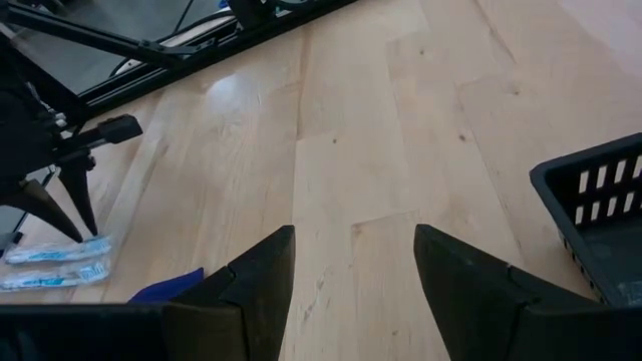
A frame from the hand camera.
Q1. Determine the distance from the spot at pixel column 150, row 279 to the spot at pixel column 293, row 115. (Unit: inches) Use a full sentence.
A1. As the crow flies, the spot at pixel column 150, row 279 to the spot at pixel column 293, row 115 is 7.7 in.

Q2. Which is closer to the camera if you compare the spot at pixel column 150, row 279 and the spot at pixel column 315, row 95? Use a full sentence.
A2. The nearer to the camera, of the spot at pixel column 150, row 279 and the spot at pixel column 315, row 95, is the spot at pixel column 150, row 279.

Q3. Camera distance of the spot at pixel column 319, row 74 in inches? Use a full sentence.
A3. The spot at pixel column 319, row 74 lies at roughly 13.5 in from the camera.

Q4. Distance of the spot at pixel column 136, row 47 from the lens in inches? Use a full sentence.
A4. The distance from the camera to the spot at pixel column 136, row 47 comes out to 17.9 in.

